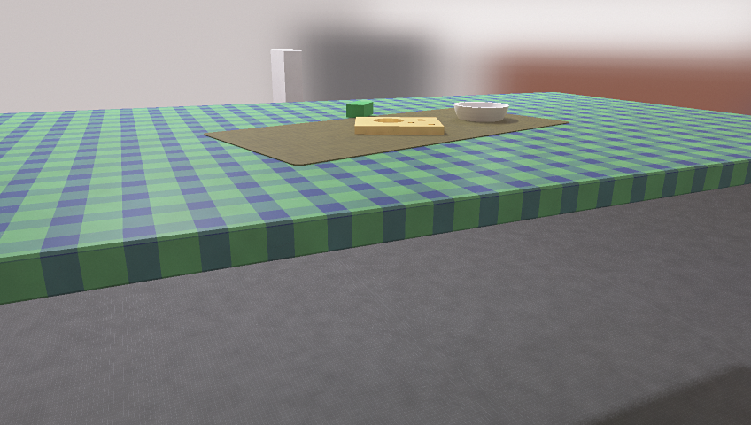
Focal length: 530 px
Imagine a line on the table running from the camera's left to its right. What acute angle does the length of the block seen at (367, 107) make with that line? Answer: 74 deg
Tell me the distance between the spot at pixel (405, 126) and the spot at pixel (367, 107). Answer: 18.1 cm
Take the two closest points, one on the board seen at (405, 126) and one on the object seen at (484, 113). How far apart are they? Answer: 6.5 cm
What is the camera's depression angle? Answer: 18 deg
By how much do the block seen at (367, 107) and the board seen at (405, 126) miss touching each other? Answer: 7.0 cm
